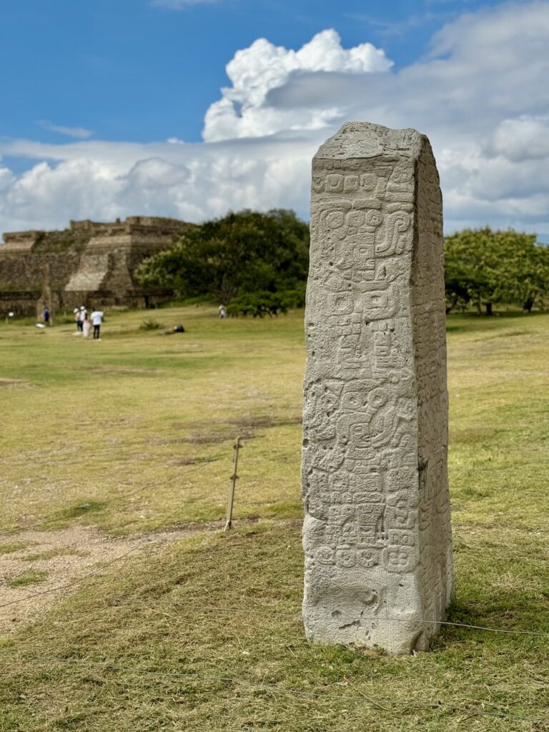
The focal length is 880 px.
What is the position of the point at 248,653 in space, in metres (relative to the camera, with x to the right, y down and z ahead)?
(-0.15, 1.62, 5.01)

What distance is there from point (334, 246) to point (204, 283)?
34.4 m

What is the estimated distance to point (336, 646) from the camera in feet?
16.5

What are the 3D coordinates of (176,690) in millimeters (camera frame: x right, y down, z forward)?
(-509, 1695, 4617)

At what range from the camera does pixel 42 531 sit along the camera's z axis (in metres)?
8.20

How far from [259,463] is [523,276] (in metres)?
25.0

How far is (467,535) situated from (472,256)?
28.7m

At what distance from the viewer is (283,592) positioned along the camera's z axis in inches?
237

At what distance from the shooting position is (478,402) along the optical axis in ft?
44.4

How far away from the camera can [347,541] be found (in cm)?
500

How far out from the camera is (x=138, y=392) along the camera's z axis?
682 inches

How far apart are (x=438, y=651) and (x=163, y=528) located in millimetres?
3678

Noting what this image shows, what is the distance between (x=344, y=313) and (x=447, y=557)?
1796 mm

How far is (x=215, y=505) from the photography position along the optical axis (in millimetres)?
8703

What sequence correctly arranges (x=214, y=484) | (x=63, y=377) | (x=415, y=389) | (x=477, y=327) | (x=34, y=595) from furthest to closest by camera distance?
1. (x=477, y=327)
2. (x=63, y=377)
3. (x=214, y=484)
4. (x=34, y=595)
5. (x=415, y=389)

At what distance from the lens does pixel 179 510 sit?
28.5ft

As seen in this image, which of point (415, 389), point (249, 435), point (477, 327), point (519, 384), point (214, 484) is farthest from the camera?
point (477, 327)

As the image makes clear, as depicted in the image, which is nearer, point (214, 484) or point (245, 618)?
point (245, 618)

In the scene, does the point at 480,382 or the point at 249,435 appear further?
the point at 480,382

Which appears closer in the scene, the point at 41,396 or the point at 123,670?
the point at 123,670

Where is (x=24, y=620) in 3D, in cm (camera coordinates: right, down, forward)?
(-168, 171, 596)

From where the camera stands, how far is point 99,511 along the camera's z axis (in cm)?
876

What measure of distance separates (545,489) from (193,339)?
72.9 feet
